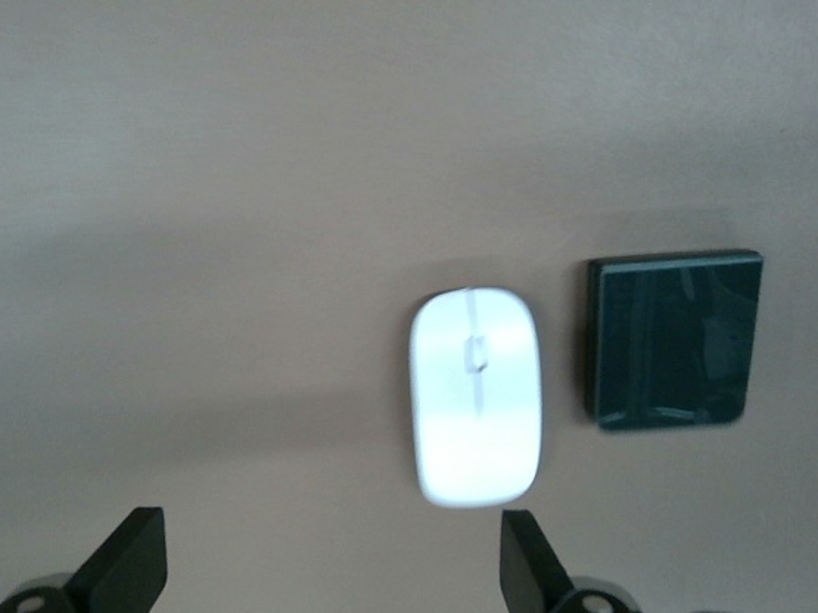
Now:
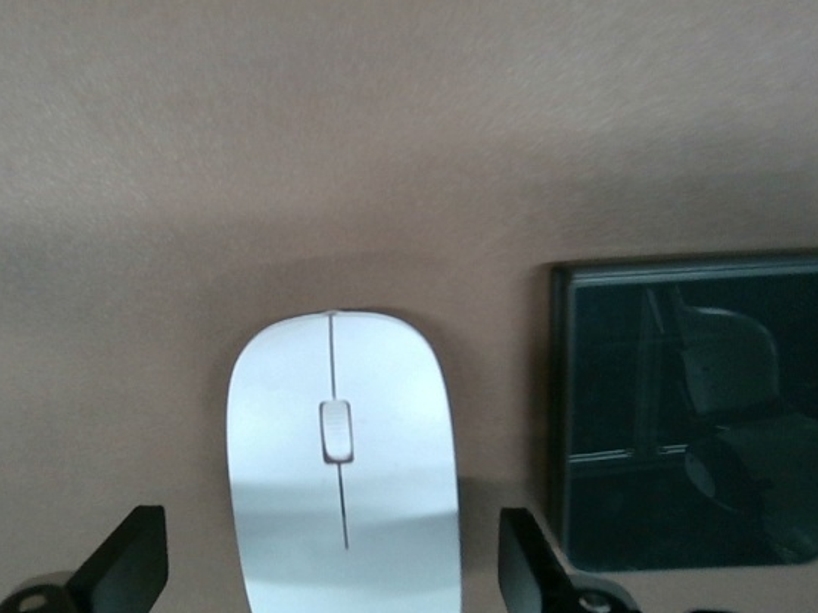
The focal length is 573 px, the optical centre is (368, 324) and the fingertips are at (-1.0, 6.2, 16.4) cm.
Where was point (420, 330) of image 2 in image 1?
[517, 299]
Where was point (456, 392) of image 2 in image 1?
[537, 335]
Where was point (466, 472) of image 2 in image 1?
[542, 384]
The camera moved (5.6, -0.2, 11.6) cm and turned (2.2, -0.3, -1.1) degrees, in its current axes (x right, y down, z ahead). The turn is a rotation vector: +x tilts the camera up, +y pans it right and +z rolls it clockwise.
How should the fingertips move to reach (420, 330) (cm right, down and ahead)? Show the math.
Same point in image 1: (517, 299)
Lens distortion: small
Without the rotation = (517, 299) rotated by (-2.2, 0.3, 1.1) degrees = (520, 324)
Shift in x = 520 - 420 = 100 px
Pixels from centre = 520 - 368 = 152 px
Depth = (focal length * move right - pixels from centre * move ahead) / shift = (573 * 5.6 - 152 * 11.6) / 100 = (3208.8 - 1763.2) / 100 = 1445.6 / 100 = 14.5 cm
Right of the camera = (x - centre x) * depth / focal length = (420 - 368) * 14.5 / 573 = 1.3 cm
Down from the camera = (y - centre y) * depth / focal length = (330 - 324) * 14.5 / 573 = 0.2 cm
From the fingertips = (right, down, depth) - fingertips = (1.3, 0.2, 14.5) - (-1.0, 6.2, 16.4) = (2.3, -6.0, -1.9) cm
Would the fingertips close on that exact spot? no
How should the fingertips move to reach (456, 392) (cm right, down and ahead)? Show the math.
Same point in image 1: (537, 335)
Lens distortion: small
Without the rotation = (537, 335) rotated by (-2.2, 0.3, 1.1) degrees = (540, 360)
Shift in x = 540 - 456 = 84 px
Pixels from centre = 540 - 368 = 172 px
Depth = (focal length * move right - pixels from centre * move ahead) / shift = (573 * 5.6 - 172 * 11.6) / 84 = (3208.8 - 1995.2) / 84 = 1213.6 / 84 = 14.4 cm
Right of the camera = (x - centre x) * depth / focal length = (456 - 368) * 14.4 / 573 = 2.2 cm
Down from the camera = (y - centre y) * depth / focal length = (392 - 324) * 14.4 / 573 = 1.7 cm
From the fingertips = (right, down, depth) - fingertips = (2.2, 1.7, 14.4) - (-1.0, 6.2, 16.4) = (3.2, -4.5, -2.0) cm
Would the fingertips close on that exact spot? no
